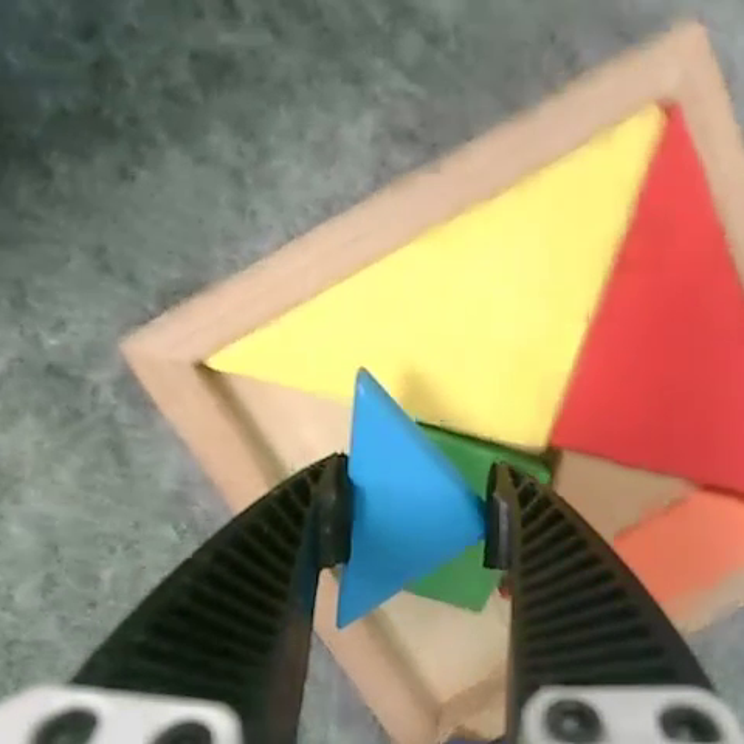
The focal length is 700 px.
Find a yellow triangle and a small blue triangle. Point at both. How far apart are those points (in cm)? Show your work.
Yellow triangle: pixel (468, 318), depth ≈ 13.9 cm
Small blue triangle: pixel (417, 512), depth ≈ 12.2 cm
Offset across the image ≈ 3.6 cm
Depth offset = 13.9 − 12.2 = 1.7 cm
Distance = √(offset across the image² + depth offset²) = √(3.6² + 1.7²) = 4.0 cm
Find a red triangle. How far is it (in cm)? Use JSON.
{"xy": [671, 391], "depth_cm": 15.1}
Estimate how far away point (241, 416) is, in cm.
13.8
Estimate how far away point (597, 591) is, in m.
0.09
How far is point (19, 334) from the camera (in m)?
0.13
